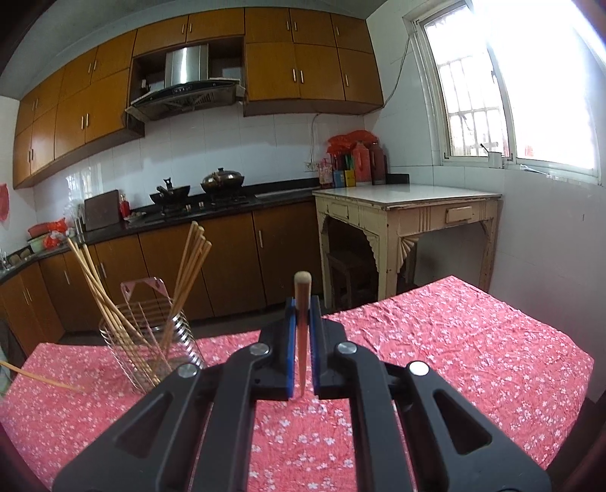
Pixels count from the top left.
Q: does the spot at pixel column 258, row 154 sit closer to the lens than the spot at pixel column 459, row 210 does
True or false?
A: False
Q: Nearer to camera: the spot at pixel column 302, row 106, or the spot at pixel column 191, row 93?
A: The spot at pixel column 191, row 93
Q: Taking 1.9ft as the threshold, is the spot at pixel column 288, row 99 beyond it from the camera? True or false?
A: True
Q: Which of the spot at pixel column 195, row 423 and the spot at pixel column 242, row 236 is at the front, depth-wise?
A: The spot at pixel column 195, row 423
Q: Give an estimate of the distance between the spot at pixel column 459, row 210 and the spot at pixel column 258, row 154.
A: 5ft
